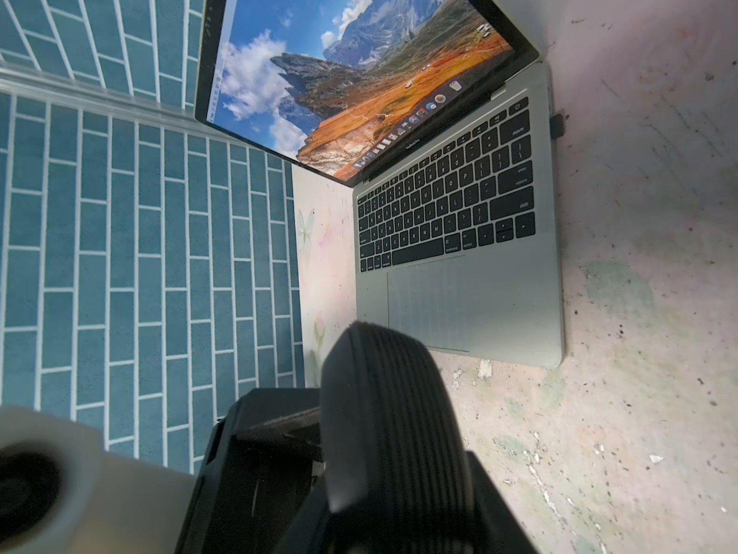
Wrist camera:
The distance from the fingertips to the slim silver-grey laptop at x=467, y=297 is 21 cm.
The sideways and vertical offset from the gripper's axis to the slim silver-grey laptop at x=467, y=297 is 7 cm right and 5 cm down.
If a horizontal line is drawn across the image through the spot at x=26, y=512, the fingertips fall above it.
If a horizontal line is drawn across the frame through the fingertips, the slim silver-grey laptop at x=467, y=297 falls above it.
